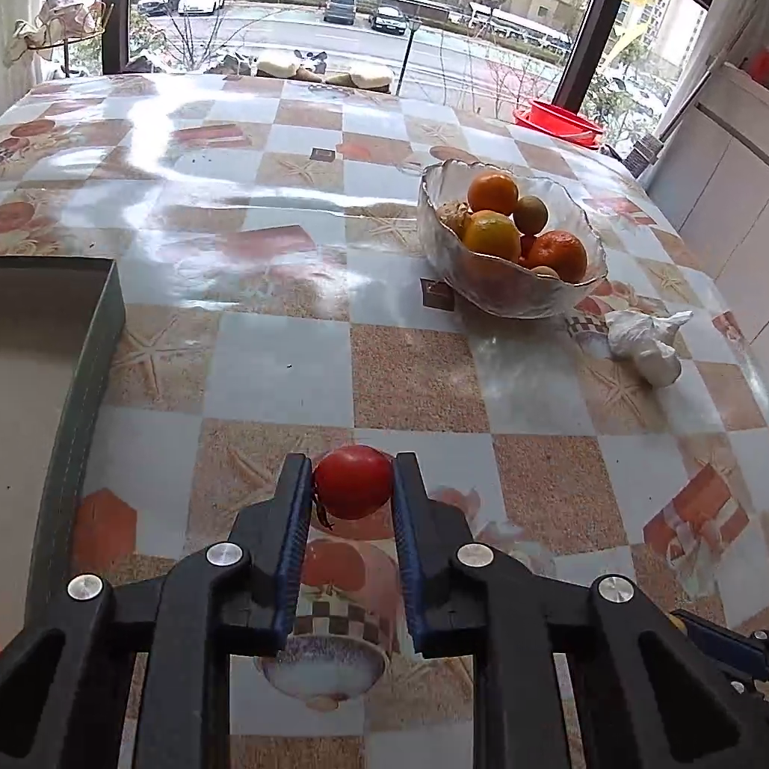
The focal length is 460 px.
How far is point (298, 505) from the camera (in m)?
0.10
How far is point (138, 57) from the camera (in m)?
1.28
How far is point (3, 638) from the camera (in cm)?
10.5
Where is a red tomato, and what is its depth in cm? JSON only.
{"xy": [353, 480], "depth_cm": 11.4}
